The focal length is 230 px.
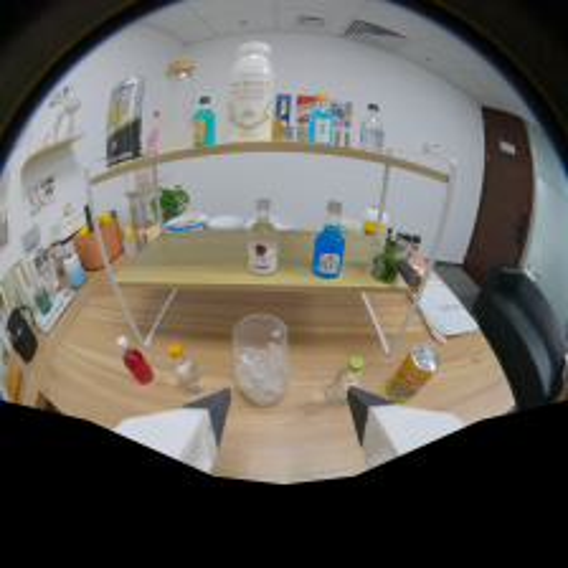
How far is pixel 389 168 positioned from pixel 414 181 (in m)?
2.002

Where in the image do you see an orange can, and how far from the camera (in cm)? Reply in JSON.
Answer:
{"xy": [412, 371], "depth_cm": 25.4}

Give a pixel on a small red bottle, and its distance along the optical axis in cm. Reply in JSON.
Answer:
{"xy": [135, 366], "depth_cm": 27.2}

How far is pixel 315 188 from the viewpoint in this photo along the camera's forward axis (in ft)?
6.197

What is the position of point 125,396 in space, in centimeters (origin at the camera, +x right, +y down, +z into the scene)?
(-27.1, 19.1, 26.7)

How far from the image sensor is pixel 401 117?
1409mm

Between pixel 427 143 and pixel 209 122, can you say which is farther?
pixel 427 143

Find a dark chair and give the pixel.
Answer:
(526, 335)

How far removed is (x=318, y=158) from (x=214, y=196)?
102.1 centimetres

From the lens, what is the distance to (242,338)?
0.881ft

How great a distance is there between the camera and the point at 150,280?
0.917 ft

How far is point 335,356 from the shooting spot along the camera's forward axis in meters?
0.378

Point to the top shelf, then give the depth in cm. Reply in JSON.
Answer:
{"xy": [254, 145], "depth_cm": 18.4}

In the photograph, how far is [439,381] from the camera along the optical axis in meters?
0.310

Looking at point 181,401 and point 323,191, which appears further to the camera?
point 323,191

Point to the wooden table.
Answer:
(90, 361)

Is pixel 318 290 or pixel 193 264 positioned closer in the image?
pixel 318 290

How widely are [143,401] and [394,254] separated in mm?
441

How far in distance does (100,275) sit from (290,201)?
1.721 metres

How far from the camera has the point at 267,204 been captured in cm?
25.1

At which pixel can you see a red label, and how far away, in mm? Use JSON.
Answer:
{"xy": [262, 242], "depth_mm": 264}

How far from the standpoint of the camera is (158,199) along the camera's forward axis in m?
0.392

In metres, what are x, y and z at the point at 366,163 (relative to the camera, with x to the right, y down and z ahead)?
(0.763, -1.134, 1.729)
